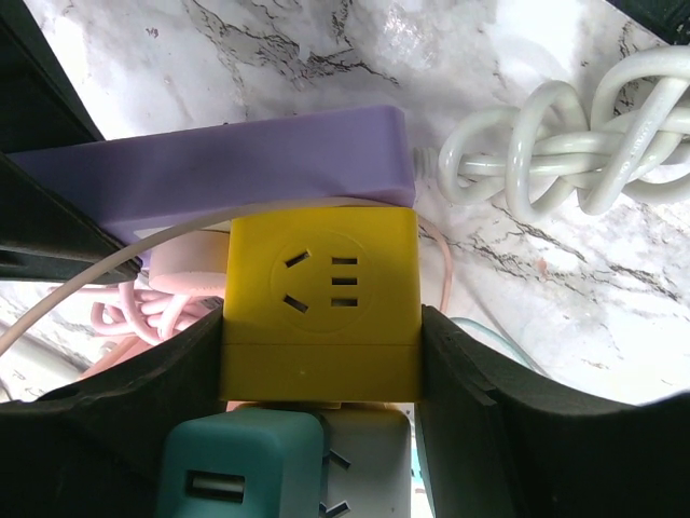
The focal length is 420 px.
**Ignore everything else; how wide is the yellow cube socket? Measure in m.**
Around 0.055m.

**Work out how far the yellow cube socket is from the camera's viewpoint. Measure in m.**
Around 0.118m.

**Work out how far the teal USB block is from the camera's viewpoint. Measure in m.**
Around 0.076m.

